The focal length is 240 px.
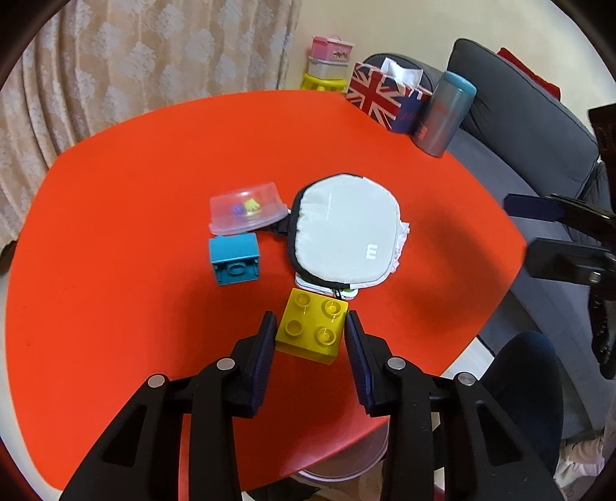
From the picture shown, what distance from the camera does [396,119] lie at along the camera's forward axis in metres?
0.343

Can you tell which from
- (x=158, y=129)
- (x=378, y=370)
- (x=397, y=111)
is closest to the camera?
(x=378, y=370)

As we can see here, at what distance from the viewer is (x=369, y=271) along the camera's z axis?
159 mm

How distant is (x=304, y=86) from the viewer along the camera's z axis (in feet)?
4.105

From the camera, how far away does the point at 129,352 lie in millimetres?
118

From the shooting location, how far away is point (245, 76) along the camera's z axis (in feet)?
2.930

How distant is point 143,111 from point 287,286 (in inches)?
42.43

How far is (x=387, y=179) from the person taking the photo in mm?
272

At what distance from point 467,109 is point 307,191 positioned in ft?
1.145

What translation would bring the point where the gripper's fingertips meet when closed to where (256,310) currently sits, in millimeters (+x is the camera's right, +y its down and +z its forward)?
(-36, -1, 25)

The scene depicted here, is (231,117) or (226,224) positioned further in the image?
(231,117)

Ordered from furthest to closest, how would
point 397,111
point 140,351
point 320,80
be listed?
1. point 320,80
2. point 397,111
3. point 140,351

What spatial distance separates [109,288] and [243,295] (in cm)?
11.5

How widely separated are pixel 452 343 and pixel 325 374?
0.113 meters

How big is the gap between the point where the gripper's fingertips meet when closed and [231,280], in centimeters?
6.6

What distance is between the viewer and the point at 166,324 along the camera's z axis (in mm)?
136

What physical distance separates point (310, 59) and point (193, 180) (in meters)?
1.437

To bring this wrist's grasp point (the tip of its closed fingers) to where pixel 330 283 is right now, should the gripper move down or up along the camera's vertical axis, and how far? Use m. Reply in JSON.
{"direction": "up", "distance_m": 0.020}

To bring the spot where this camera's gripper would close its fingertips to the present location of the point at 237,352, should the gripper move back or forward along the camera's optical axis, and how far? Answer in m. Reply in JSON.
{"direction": "back", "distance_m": 0.043}

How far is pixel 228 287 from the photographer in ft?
0.527

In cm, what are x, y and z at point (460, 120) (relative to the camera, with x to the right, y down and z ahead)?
(25.2, -23.7, 28.7)

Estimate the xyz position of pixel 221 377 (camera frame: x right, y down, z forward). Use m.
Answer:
(-0.030, 0.039, 0.069)

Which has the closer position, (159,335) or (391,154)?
(159,335)

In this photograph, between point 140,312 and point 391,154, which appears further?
point 391,154

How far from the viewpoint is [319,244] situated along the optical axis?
15.9 centimetres

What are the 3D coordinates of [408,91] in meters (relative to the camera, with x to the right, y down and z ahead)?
(0.162, -0.282, 0.294)

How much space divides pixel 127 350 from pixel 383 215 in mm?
208
